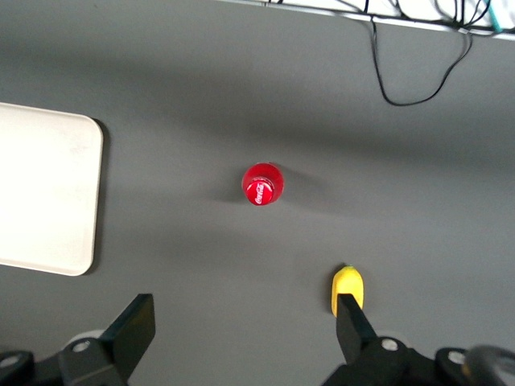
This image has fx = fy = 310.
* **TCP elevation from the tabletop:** 34.5 centimetres
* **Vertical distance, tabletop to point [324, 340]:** 0.0 centimetres
